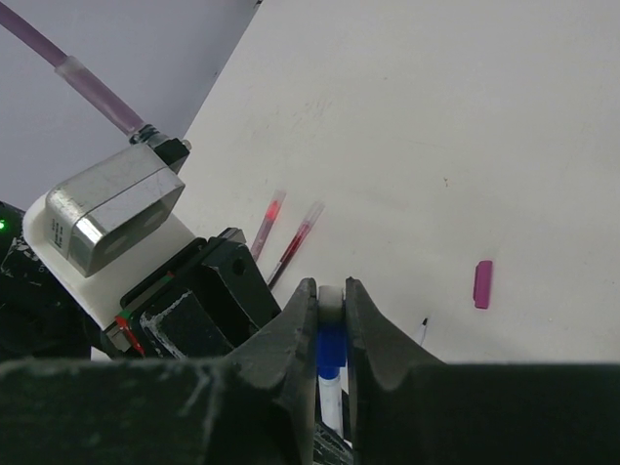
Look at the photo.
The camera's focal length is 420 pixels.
Prompt: Let me know the depth of pixel column 562, row 203. I need it in metres. Return JSON.
Response: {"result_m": 0.348}

Prompt: Which is further off, pixel column 275, row 153 or pixel column 592, row 109? Return JSON.
Response: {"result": "pixel column 275, row 153"}

Prompt: Distance from camera to pixel column 596, row 296: does it exceed 0.2 m? Return JSON.
Response: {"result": true}

Prompt: I need to know: is pixel column 175, row 161 nearer the camera than pixel column 558, row 247 is? Return JSON.
Response: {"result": true}

Prompt: What distance is pixel column 516, row 247 from the camera at, in metres? Return JSON.
Response: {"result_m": 0.357}

Prompt: Between pixel column 175, row 161 and pixel column 592, row 109, what's the distance, in metres? Return JSON.
Response: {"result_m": 0.372}

